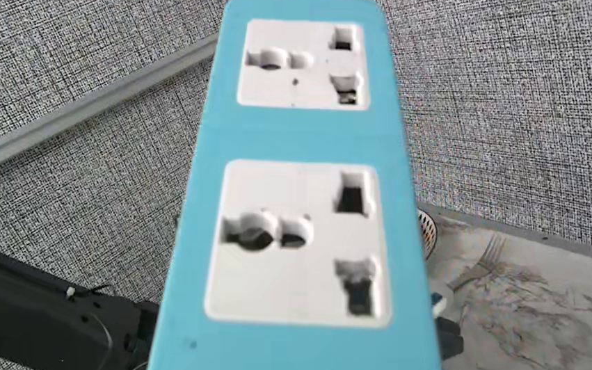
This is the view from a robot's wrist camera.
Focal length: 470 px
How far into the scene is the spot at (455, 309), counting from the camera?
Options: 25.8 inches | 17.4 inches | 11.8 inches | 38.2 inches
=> 25.8 inches
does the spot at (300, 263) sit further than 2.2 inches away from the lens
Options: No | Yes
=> Yes
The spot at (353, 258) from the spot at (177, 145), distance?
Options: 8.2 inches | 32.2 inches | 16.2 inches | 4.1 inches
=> 32.2 inches
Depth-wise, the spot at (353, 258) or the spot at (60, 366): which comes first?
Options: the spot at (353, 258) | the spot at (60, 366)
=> the spot at (353, 258)
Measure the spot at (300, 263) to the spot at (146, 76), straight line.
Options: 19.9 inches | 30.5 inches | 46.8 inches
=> 30.5 inches
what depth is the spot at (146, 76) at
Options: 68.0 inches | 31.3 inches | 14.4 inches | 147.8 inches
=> 31.3 inches
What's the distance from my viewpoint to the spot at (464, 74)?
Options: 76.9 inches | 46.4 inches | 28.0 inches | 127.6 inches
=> 28.0 inches
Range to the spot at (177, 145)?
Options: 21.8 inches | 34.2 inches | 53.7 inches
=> 34.2 inches
